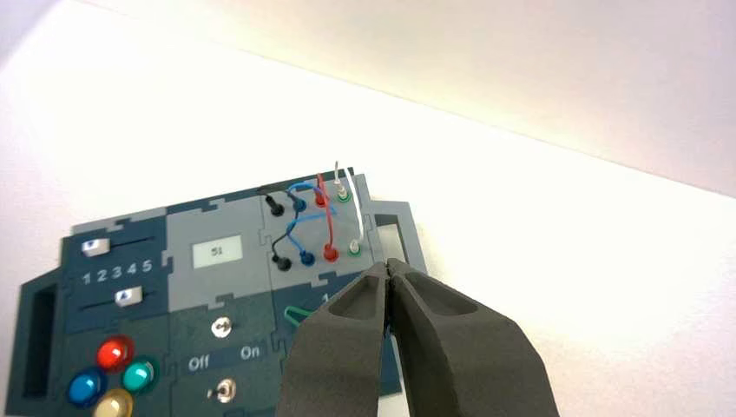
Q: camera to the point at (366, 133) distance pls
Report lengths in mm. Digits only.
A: 498
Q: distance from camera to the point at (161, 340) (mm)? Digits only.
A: 337
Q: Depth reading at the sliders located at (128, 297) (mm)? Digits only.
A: 338
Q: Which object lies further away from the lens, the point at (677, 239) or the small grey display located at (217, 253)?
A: point at (677, 239)
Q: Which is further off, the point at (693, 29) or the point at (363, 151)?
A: point at (363, 151)
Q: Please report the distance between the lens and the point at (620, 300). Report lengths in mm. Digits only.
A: 407
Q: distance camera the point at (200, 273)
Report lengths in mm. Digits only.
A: 357
